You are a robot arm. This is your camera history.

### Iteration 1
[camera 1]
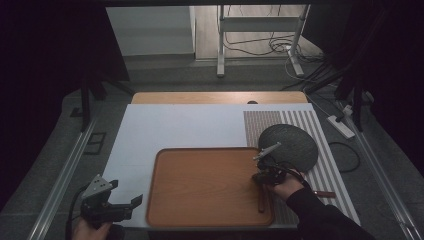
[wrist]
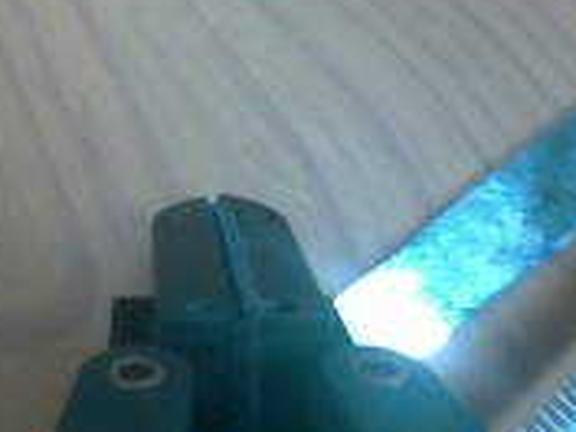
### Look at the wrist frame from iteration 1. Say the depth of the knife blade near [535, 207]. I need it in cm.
11.9


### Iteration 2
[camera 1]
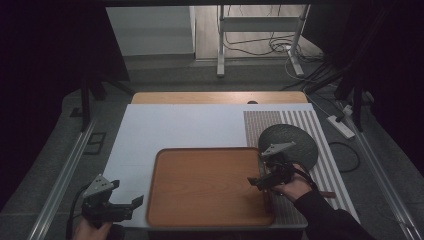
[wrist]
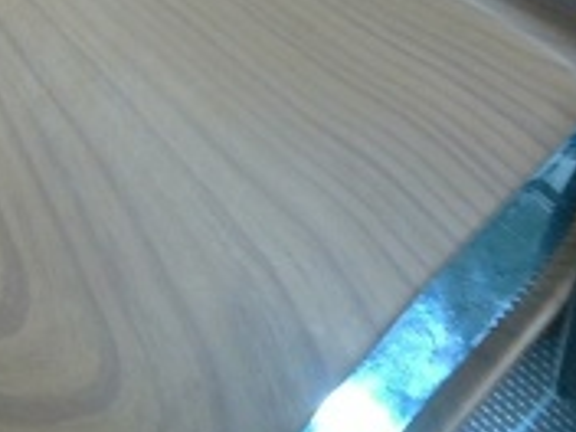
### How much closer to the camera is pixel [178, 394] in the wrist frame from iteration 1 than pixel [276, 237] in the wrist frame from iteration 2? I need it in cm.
9.8

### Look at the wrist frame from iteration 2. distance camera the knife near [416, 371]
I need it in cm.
15.4

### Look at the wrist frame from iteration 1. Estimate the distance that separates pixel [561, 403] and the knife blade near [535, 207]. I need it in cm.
3.0

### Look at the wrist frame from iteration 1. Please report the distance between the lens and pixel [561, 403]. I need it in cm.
11.7

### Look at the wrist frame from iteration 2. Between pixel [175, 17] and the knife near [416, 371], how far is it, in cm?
10.4

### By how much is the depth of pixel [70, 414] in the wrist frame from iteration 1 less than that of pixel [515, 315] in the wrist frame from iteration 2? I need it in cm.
9.8

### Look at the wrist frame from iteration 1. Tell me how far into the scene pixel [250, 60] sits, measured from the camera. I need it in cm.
11.9

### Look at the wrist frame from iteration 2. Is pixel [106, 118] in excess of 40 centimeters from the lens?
no

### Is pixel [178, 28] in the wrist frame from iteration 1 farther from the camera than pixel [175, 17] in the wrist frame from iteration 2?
no

